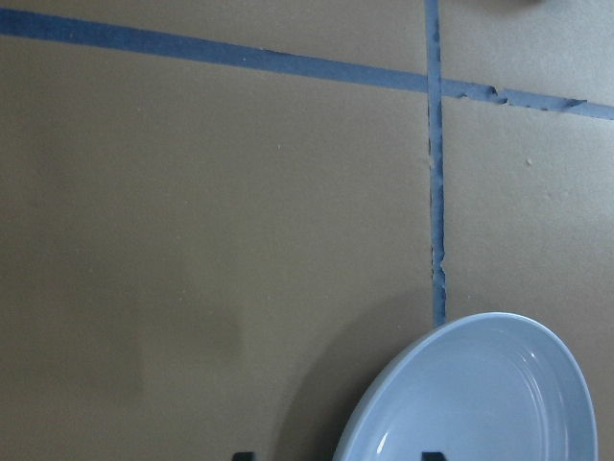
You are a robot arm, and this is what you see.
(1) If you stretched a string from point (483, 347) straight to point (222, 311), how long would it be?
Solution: about 6 inches
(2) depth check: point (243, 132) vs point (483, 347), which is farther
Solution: point (483, 347)
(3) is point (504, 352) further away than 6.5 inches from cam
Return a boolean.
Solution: true
